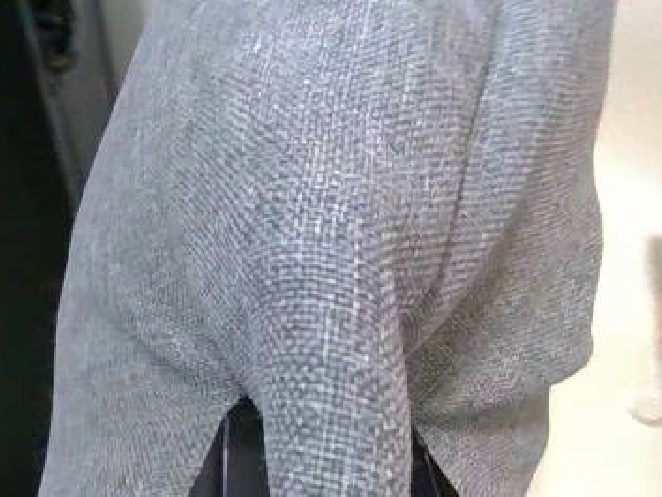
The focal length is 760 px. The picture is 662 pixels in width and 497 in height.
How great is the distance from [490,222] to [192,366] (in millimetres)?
49

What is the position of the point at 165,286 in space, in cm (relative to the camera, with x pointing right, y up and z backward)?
(-2.6, -0.6, -11.7)

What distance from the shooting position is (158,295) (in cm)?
12.0

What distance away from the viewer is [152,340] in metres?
0.126

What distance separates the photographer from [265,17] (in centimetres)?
10.6

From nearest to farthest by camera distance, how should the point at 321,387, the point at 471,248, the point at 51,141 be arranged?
the point at 321,387 → the point at 471,248 → the point at 51,141

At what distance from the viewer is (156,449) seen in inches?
4.60

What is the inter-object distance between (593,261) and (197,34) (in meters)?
0.079

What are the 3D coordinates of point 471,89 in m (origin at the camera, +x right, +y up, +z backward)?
(0.018, 0.020, -0.103)

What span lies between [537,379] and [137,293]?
7.0 centimetres

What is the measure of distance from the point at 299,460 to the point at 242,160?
0.125 feet

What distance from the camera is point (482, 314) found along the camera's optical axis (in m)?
0.115

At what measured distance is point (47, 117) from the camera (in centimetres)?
49.0

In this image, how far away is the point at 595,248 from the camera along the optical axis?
0.464 ft

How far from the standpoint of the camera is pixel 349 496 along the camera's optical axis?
0.066 metres

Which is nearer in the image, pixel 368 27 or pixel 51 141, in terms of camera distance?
pixel 368 27

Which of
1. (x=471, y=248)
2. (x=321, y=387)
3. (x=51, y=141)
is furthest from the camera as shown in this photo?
(x=51, y=141)

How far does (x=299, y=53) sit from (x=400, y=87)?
14 mm

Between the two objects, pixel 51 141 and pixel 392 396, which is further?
pixel 51 141

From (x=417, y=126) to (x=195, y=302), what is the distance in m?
0.037

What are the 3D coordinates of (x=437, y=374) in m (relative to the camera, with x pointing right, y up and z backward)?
(0.016, -0.019, -0.114)

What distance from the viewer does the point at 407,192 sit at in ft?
0.284
